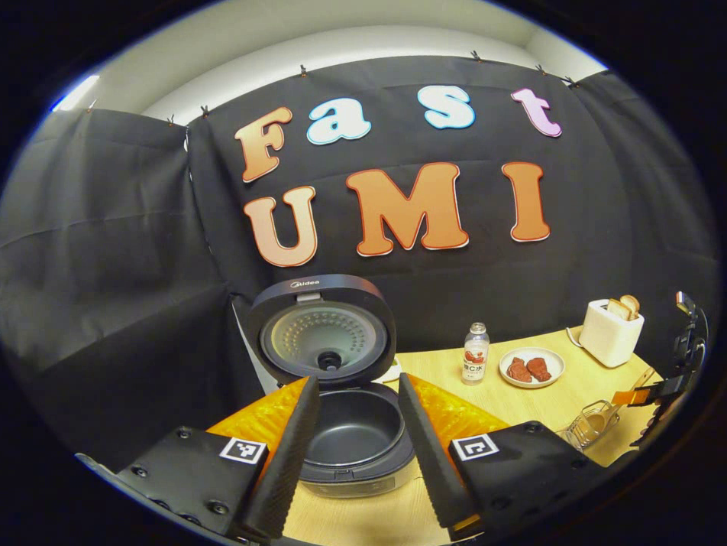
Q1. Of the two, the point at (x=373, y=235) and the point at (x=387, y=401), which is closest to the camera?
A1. point at (x=387, y=401)

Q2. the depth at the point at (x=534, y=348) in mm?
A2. 602

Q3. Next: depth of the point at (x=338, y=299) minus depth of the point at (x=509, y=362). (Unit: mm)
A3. -275

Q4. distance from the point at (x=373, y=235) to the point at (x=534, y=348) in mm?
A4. 684

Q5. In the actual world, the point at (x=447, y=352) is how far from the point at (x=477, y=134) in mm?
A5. 836

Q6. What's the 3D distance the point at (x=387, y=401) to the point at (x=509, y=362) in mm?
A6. 470

